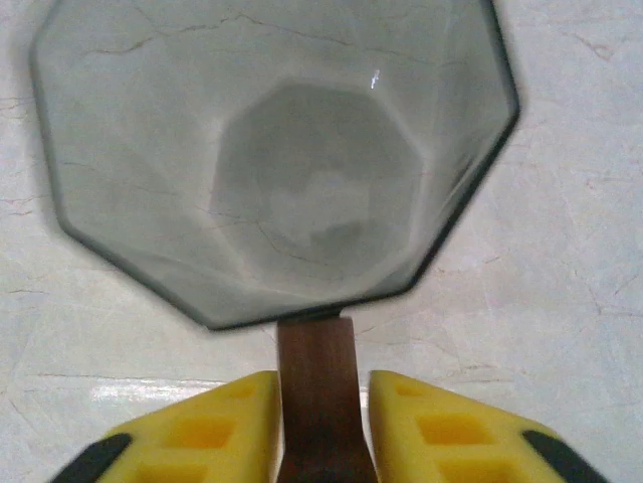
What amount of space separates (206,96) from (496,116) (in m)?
0.119

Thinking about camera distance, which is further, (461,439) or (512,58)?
(512,58)

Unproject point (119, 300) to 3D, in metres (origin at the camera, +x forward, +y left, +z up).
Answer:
(0.172, 0.087, -0.025)

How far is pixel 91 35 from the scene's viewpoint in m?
0.167

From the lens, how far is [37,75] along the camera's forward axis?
16.9 cm

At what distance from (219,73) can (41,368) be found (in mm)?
152

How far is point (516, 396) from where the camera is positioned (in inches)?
6.37

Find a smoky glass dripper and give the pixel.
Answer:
(292, 171)

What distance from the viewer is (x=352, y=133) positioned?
0.530ft

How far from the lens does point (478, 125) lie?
0.516ft

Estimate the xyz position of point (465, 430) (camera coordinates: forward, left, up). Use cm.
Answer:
(7.0, -2.7, -3.4)

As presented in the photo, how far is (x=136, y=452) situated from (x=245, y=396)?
0.022 meters

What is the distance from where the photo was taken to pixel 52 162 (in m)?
0.171

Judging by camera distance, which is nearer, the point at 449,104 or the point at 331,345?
the point at 331,345

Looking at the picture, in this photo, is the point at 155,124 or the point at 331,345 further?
the point at 155,124

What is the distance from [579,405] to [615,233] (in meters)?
0.071

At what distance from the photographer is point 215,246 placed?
0.168 m

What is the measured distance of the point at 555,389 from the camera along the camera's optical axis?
16.1 centimetres
